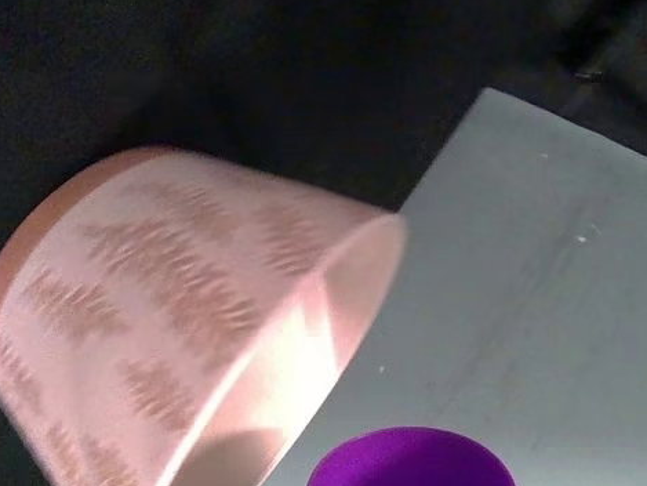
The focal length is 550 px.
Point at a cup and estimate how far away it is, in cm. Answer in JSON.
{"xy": [173, 314], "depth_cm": 12.1}
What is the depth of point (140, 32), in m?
0.14
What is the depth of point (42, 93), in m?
0.13
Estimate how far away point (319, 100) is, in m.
0.25
